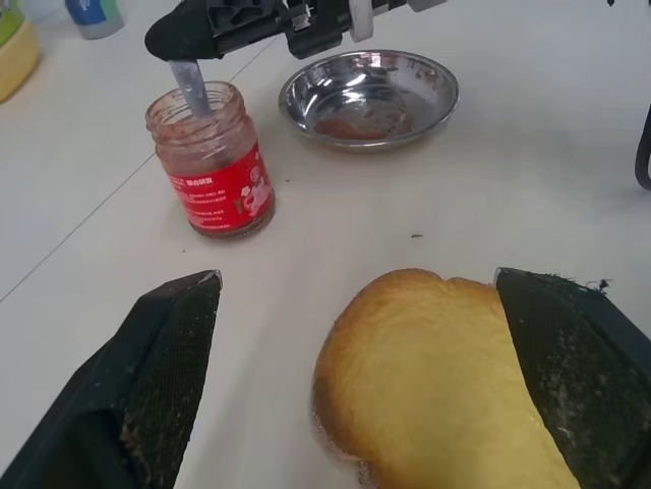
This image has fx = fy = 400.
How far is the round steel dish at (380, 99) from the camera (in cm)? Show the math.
Physical size ≈ 13.7 cm
Opposite edges: (279, 105), (457, 95)
Apparent size = sqrt((457 - 279)^2 + (105 - 95)^2) = 178 px
Depth = focal length * physical size / apparent size = 400 * 13.7 / 178 = 30.8 cm
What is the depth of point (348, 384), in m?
0.164
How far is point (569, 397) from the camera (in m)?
0.072
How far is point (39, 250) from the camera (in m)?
0.267
